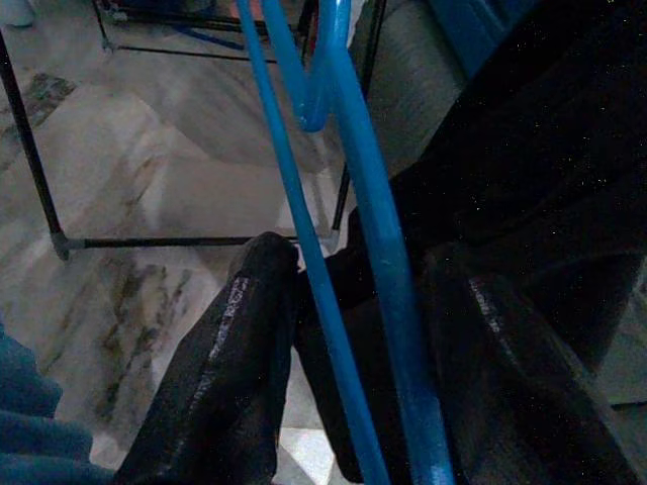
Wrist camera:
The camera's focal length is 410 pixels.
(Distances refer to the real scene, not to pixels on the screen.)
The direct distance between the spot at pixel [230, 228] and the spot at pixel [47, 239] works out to 13 inches.
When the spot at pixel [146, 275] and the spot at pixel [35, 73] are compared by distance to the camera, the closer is the spot at pixel [146, 275].
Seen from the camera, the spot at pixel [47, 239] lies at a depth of 30 inches.
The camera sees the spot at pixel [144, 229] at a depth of 32 inches.
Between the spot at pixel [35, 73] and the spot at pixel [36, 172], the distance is 17 inches.
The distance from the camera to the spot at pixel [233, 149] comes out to 38 inches.
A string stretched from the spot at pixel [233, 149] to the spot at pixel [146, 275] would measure 14 inches.
